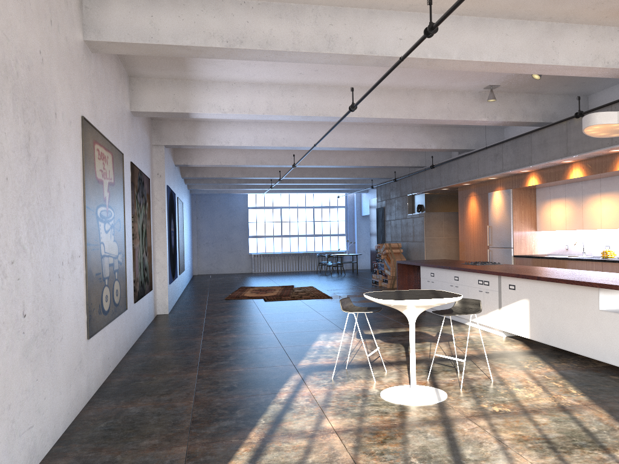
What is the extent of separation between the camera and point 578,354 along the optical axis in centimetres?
655

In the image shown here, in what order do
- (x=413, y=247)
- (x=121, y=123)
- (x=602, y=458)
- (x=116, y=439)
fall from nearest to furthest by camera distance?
1. (x=602, y=458)
2. (x=116, y=439)
3. (x=121, y=123)
4. (x=413, y=247)

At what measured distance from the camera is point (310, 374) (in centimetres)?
585

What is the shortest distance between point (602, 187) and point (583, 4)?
4417mm

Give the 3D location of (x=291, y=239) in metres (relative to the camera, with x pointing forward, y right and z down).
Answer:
(24.79, -1.88, -0.19)

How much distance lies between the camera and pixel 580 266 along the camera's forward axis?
9203 millimetres

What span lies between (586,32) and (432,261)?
5439mm

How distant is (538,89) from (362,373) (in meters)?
6.20

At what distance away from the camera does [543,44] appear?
6.26m

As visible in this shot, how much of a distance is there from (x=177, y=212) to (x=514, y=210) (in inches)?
338

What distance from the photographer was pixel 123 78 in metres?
7.45

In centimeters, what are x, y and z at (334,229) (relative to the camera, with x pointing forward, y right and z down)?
(2522, 11, -68)

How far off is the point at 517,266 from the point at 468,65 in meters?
3.71

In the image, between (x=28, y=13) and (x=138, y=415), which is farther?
(x=138, y=415)

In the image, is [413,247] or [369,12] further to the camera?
[413,247]

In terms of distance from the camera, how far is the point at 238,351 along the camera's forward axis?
7.14 metres

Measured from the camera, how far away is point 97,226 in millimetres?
5592

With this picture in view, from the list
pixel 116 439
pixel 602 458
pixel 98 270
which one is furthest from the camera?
pixel 98 270

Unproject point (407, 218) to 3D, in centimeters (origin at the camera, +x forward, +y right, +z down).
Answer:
(1598, 225, -76)

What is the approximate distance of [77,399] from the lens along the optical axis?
4.65m

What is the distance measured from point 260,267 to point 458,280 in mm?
16073

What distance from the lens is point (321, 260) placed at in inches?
974

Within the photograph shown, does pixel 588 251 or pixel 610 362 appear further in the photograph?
pixel 588 251
